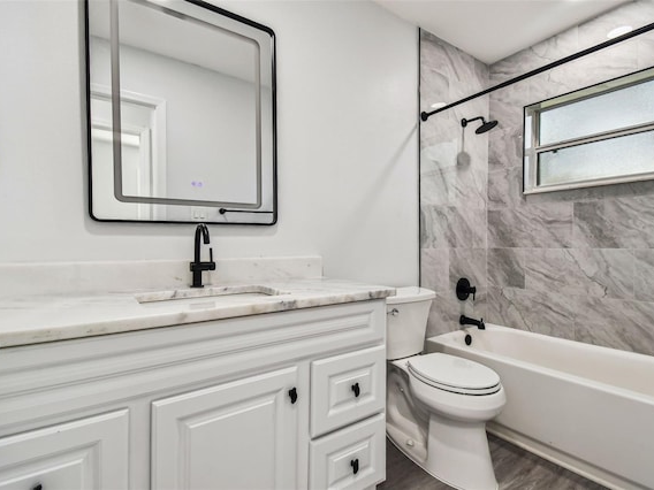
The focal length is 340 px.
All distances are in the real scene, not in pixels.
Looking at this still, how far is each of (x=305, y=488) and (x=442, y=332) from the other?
1524 mm

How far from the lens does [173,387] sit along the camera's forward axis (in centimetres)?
86

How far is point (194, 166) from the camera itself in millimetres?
1438

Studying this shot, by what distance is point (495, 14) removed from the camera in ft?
6.57

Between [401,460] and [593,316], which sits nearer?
[401,460]

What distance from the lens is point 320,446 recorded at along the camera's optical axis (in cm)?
110

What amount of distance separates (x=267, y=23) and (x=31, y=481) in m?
1.80

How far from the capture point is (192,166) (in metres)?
1.43

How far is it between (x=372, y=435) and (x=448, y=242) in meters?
1.47

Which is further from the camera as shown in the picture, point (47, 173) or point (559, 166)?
point (559, 166)

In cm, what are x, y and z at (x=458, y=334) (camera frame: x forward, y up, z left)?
(230, -62, -92)

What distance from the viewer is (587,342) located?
206 cm

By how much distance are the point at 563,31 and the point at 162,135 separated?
2.57 meters

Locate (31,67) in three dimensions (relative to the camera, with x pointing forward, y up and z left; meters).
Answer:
(1.15, 0.59, 0.97)

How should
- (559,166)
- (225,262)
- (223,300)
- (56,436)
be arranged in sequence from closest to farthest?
(56,436) → (223,300) → (225,262) → (559,166)

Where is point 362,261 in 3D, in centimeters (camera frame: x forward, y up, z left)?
(194, -10, -21)

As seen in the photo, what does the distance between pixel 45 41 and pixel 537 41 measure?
2.77 metres

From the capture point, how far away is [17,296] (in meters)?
1.11

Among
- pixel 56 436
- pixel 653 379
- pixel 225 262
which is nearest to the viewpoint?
pixel 56 436

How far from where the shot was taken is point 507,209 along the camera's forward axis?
2452 mm

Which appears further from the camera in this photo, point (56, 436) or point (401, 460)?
point (401, 460)

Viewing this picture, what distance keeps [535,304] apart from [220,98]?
2.34 m

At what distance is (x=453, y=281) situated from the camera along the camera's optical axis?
2.35 metres
